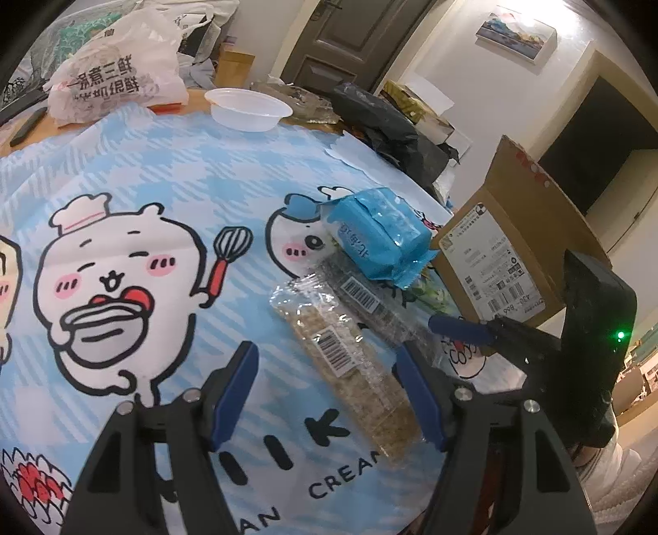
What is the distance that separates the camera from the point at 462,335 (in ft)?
0.613

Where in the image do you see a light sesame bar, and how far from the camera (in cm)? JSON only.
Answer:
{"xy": [350, 366], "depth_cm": 16.0}

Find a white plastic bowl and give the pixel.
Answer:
[249, 109]

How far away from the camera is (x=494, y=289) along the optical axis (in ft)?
0.715

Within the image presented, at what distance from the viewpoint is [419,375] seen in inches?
3.50

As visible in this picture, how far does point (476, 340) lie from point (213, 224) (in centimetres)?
23.5

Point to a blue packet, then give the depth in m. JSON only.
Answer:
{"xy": [378, 239], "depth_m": 0.181}

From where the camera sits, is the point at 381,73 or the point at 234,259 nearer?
the point at 234,259

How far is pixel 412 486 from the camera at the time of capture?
120 millimetres

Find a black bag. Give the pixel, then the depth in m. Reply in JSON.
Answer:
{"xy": [383, 124], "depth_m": 0.370}

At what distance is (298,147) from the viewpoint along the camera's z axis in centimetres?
33.2

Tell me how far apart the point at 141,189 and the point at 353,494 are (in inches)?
11.03

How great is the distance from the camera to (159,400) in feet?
0.320

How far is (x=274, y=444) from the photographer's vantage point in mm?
112

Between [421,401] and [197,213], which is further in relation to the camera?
[197,213]

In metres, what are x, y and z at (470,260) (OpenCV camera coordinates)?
(0.154, -0.019, 0.241)

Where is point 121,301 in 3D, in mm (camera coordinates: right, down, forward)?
(-126, 14, 114)

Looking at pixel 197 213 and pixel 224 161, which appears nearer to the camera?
pixel 197 213

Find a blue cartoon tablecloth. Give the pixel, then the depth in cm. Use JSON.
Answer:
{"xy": [165, 173], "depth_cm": 19.1}

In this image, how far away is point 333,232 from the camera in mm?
207

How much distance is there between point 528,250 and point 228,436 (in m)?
0.263

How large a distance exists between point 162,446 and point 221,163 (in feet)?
0.848
